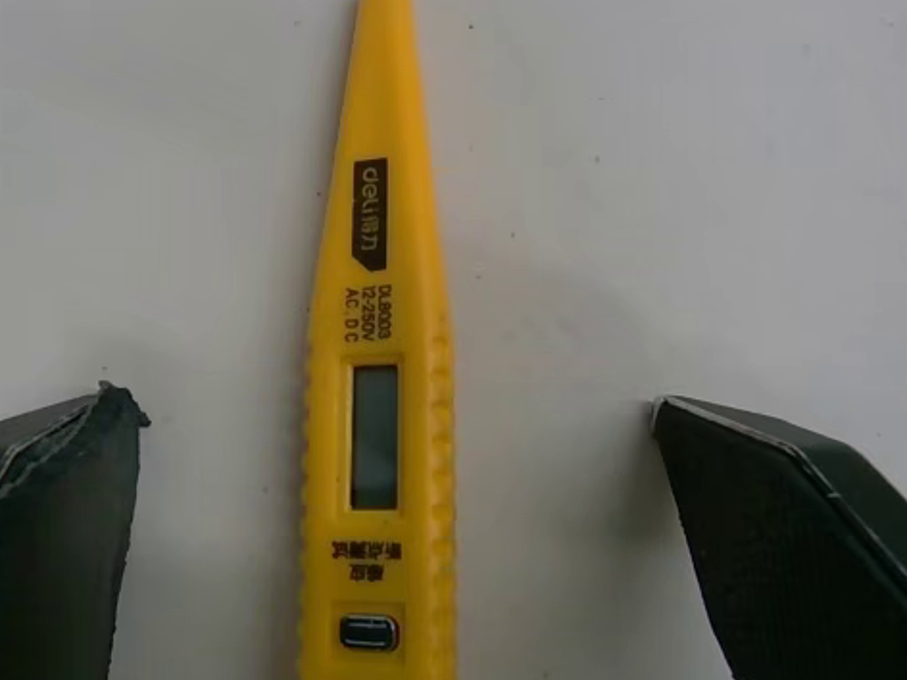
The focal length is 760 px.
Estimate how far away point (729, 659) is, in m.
0.081
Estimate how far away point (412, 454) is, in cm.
8.7
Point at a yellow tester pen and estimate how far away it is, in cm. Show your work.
Pixel: (375, 500)
Endpoints: (308, 382), (452, 382)
Size in pixels = 452 − 308 = 144 px
Physical size ≈ 1.7 cm
Depth = focal length × physical size / size in pixels = 760 × 1.7 / 144 = 9.0 cm
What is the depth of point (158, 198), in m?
0.104
